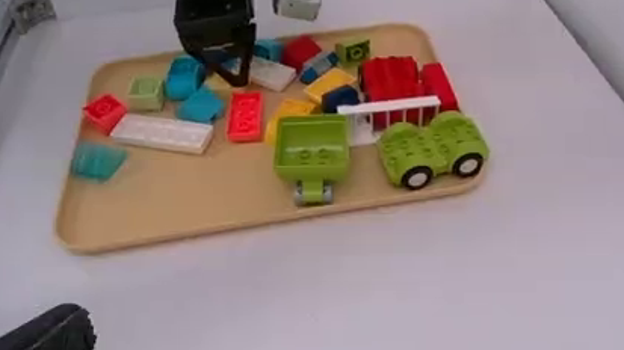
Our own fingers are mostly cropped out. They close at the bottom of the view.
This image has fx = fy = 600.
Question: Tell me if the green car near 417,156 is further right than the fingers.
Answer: yes

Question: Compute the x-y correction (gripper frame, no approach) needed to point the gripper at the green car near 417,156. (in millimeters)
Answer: right: 36; down: 185

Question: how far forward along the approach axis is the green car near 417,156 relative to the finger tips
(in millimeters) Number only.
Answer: 385

